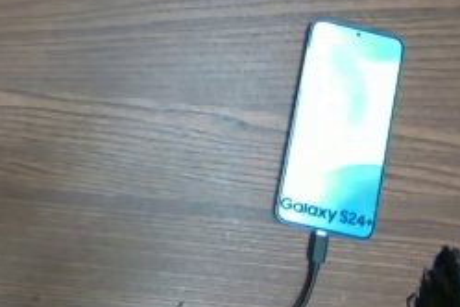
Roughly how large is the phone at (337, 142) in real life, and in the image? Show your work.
True size ≈ 15.6 cm
Edges: (322, 230), (359, 28)
Apparent size = √((359 − 322)² + (230 − 28)²) = 205 px
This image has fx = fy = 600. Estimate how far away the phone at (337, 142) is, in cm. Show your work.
Depth = focal length × true size / apparent size = 600 × 15.6 / 205 = 45.7 cm
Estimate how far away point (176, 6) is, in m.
0.47
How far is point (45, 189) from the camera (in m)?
0.44
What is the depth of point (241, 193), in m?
0.45
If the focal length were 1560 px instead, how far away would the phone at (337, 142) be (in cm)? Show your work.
Depth = focal length × true size / apparent size = 1560 × 15.6 / 205 = 118.7 cm
